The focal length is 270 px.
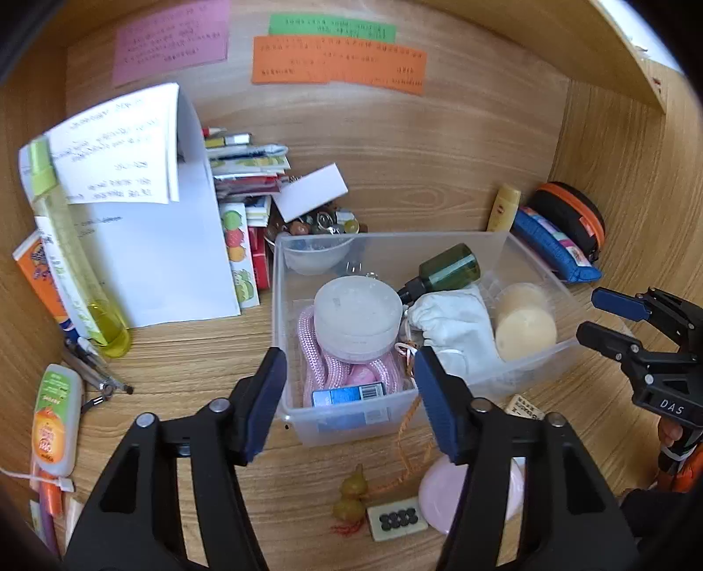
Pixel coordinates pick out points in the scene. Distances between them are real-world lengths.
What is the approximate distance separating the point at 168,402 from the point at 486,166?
0.51 m

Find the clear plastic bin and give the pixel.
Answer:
(547, 355)

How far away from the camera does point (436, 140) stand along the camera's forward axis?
12.68 inches

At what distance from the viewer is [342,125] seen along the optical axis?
0.928ft

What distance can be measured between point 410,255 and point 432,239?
28mm

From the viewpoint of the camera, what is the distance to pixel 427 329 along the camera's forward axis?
19.1 cm

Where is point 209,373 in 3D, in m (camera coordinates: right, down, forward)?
(-0.120, 0.076, 0.198)

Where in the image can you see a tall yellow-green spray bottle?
(70,251)

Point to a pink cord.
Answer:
[334,369]

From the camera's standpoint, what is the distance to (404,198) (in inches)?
14.45

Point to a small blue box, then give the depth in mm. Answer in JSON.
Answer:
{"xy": [349, 393], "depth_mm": 160}

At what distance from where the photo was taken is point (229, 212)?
20.3 cm

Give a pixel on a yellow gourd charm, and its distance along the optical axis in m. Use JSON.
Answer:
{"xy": [352, 496], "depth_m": 0.126}

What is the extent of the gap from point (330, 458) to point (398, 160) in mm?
341

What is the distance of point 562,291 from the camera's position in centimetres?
19.9

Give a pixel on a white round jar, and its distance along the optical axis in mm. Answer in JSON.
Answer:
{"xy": [358, 319], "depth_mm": 182}

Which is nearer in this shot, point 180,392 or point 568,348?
point 568,348

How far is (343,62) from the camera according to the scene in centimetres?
23.0

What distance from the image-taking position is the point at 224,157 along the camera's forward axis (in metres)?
0.20

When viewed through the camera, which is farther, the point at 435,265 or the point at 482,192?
the point at 482,192

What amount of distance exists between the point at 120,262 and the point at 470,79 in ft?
1.54

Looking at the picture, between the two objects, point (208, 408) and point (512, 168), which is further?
point (512, 168)

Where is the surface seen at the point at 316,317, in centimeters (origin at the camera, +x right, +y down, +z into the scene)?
(-2.5, 2.4, 18.7)
